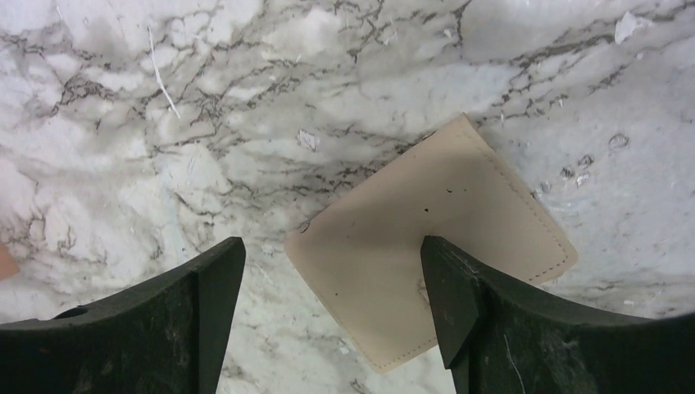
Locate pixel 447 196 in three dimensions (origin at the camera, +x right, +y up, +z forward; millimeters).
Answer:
(39, 1, 143)

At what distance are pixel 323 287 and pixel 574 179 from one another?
0.379 feet

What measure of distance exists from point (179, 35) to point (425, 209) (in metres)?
0.138

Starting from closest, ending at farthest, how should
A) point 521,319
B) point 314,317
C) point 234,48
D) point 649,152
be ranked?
point 521,319 → point 649,152 → point 234,48 → point 314,317

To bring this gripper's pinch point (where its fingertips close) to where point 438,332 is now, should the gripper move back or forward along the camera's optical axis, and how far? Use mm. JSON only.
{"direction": "back", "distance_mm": 22}

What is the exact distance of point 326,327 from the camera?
0.203 metres

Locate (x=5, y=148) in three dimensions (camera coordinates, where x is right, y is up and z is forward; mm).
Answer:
(-230, 34, 235)

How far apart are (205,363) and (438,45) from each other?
0.133 m

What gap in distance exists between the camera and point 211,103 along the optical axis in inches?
6.76

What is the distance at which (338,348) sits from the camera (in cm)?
20.7

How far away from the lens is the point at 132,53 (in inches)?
6.91

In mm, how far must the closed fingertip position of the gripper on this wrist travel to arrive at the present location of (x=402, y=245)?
30

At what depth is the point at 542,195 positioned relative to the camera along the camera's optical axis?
140mm

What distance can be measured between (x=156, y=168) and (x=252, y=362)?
0.139 metres

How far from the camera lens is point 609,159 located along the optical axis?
12.8 centimetres

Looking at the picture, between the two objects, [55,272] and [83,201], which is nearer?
[83,201]

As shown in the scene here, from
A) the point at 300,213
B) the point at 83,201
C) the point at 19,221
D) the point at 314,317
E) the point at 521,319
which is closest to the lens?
the point at 521,319

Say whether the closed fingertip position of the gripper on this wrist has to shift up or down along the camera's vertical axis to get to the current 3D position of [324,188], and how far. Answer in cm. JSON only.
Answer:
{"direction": "up", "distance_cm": 2.4}

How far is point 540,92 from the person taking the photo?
12.7cm

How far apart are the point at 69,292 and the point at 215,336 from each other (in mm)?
244

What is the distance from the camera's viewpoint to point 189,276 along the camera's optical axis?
0.321 feet

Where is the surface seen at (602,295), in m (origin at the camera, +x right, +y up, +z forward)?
(0.106, -0.040, 0.147)

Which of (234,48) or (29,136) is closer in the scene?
(234,48)

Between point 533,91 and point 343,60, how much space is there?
0.241ft

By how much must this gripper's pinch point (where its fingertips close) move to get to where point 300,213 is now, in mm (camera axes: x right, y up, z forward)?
(-18, 11, 30)

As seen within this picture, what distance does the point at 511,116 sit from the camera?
133mm

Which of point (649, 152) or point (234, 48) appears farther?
point (234, 48)
